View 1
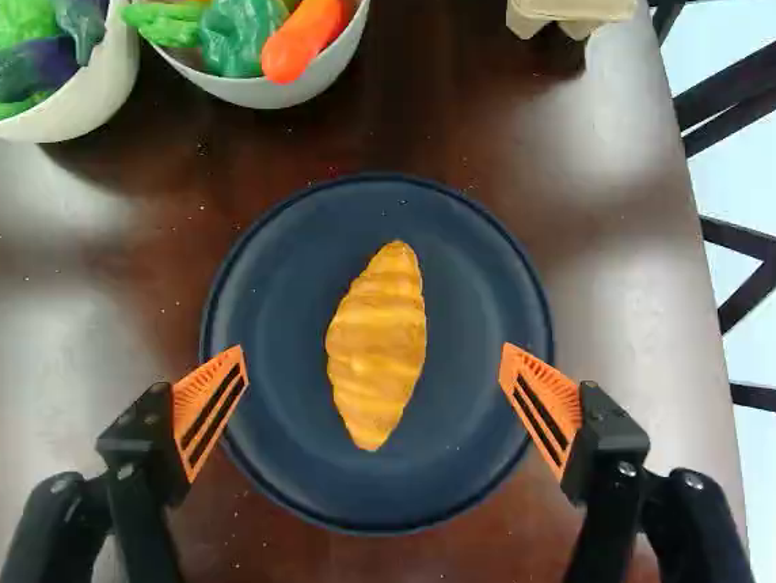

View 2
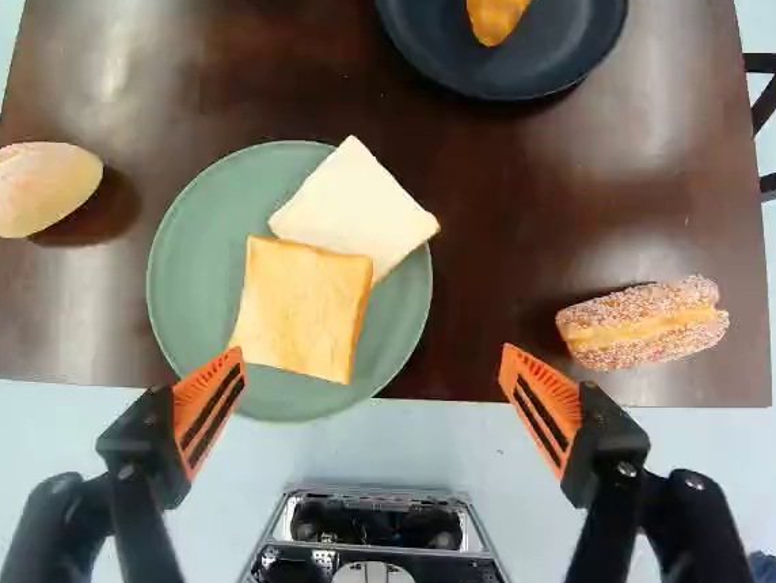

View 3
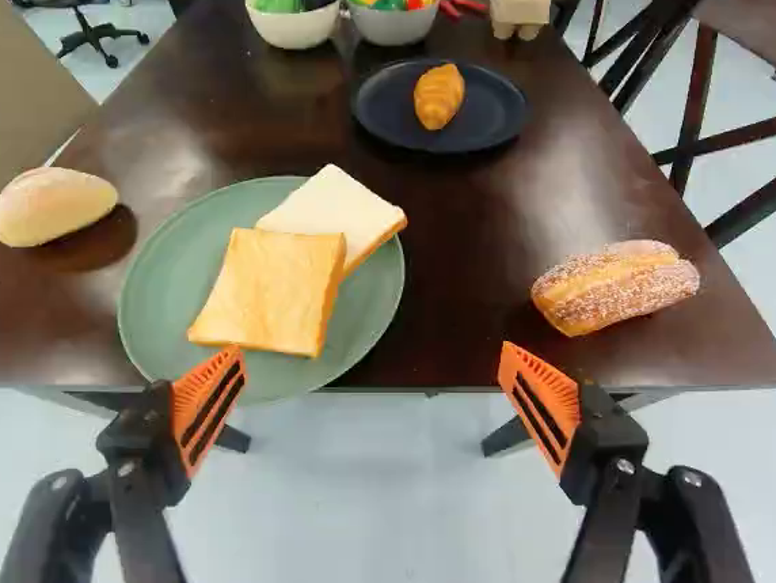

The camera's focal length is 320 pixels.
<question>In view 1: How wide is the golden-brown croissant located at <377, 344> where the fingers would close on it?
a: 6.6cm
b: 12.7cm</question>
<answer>a</answer>
